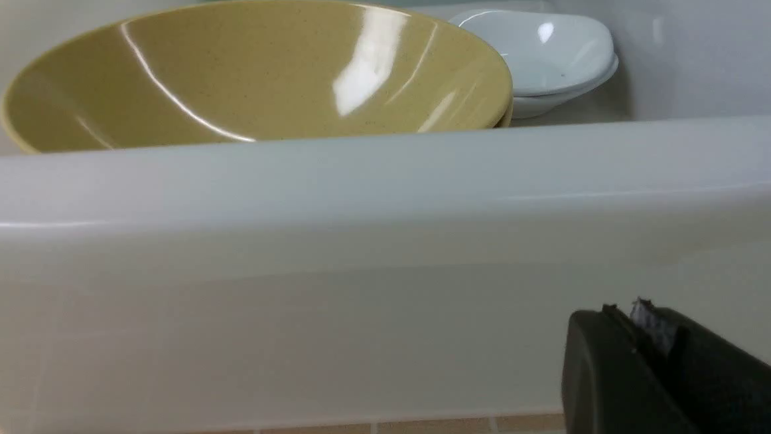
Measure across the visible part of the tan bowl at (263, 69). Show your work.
Physical size ≈ 21.3 cm
Edges: (11, 83), (501, 57)
Size in the image = √((501 − 11)² + (83 − 57)²) = 491 px
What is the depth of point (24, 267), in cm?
14.1
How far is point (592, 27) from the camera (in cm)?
44.0
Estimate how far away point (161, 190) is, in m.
0.141
